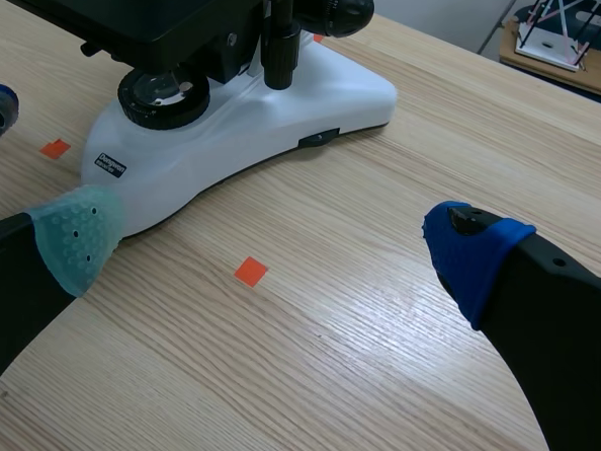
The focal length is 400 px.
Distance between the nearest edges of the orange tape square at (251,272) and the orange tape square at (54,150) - 19.7 cm
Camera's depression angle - 60°
